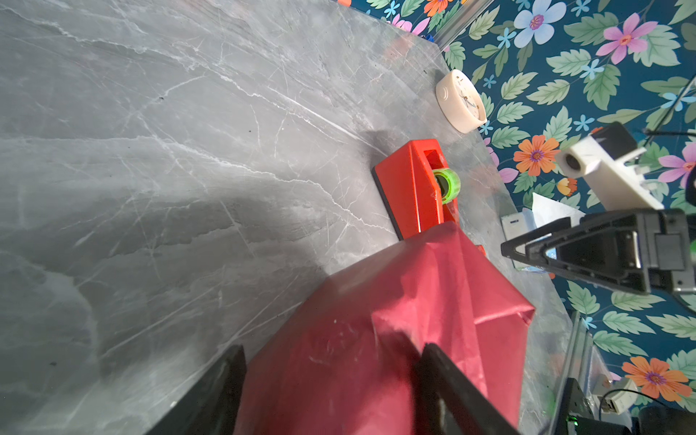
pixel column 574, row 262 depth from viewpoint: 24.5 cm
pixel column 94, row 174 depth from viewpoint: 15.9 cm
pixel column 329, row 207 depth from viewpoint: 26.0 cm
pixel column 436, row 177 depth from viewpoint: 28.6 cm
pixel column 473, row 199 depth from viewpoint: 46.4 cm
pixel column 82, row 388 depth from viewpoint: 12.8 cm
